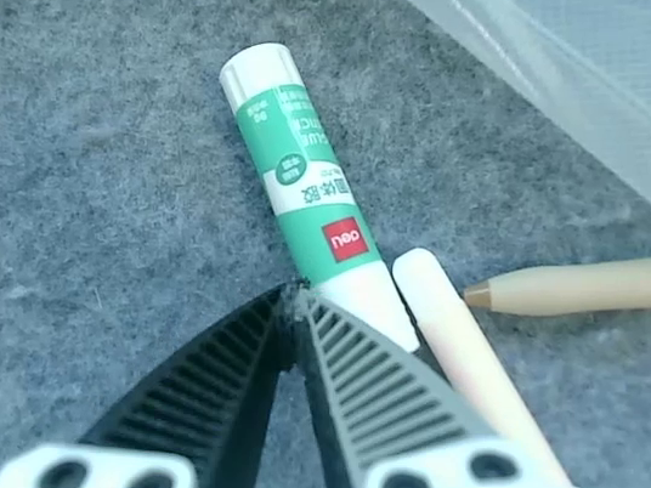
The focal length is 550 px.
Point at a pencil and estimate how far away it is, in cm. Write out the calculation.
Pixel: (589, 283)
Edges: (580, 265), (583, 312)
Apparent size = √((583 - 580)² + (312 - 265)²) = 47 px
True size ≈ 1.0 cm
Distance from the camera = focal length · true size / apparent size = 550 · 1.0 / 47 = 11.7 cm
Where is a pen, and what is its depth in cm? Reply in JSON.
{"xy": [468, 359], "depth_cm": 11.8}
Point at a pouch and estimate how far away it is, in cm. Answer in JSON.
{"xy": [554, 34], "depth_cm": 13.1}
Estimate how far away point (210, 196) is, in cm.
14.7
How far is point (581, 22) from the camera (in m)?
0.130
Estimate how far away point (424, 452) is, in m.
0.076
